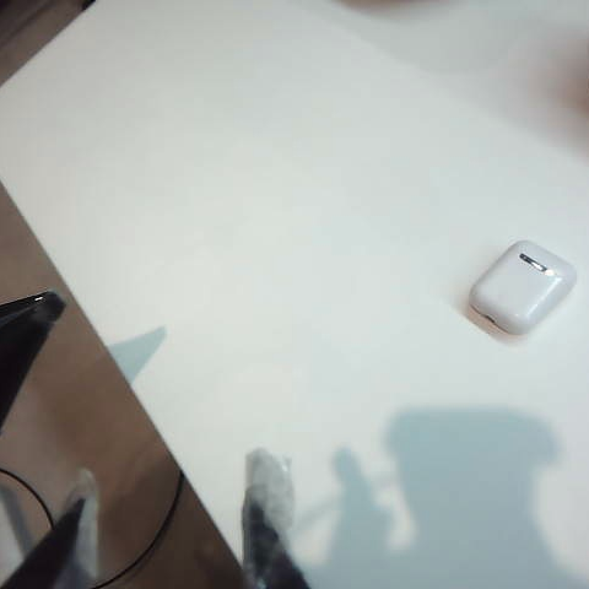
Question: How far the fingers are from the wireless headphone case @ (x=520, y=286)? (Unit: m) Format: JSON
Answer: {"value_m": 0.312}

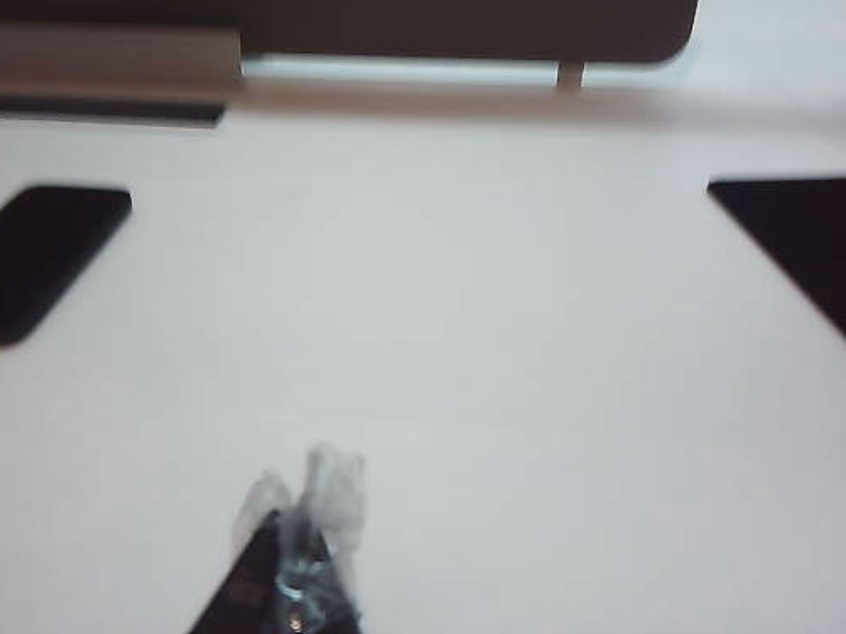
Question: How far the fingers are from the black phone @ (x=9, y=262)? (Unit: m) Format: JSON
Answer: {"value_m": 0.411}

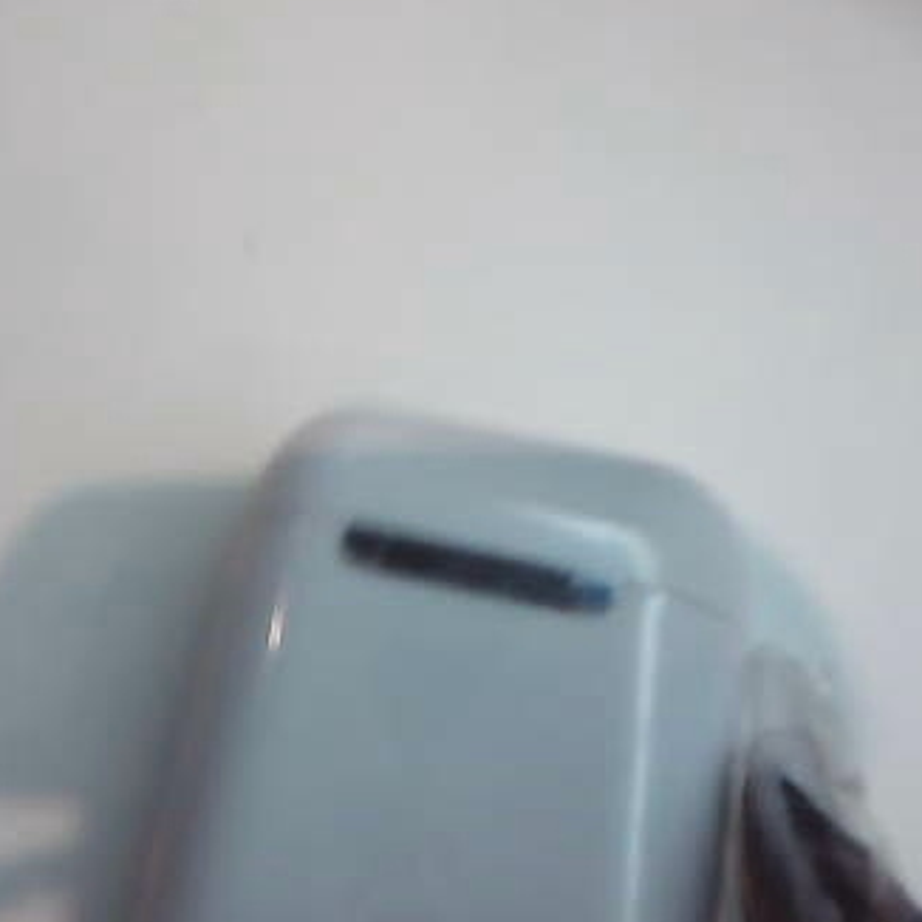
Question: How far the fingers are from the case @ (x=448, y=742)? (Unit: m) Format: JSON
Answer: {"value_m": 0.017}

